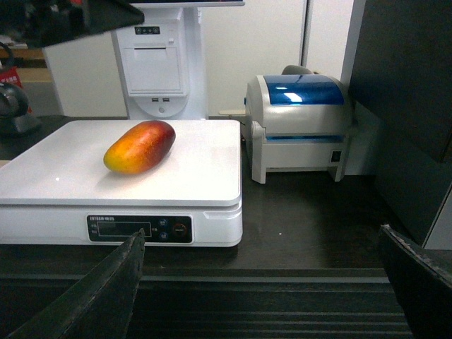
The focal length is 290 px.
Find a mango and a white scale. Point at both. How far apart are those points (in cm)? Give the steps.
Mango: pixel (140, 150), depth ≈ 37.1 cm
White scale: pixel (106, 198), depth ≈ 34.8 cm
Gap in the image plane ≈ 6.9 cm
Depth gap = 37.1 - 34.8 = 2.3 cm
Distance = √(gap in the image plane² + depth gap²) = √(6.9² + 2.3²) = 7.3 cm
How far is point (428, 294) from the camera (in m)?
0.077
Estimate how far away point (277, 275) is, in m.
0.371
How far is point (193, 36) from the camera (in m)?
0.575
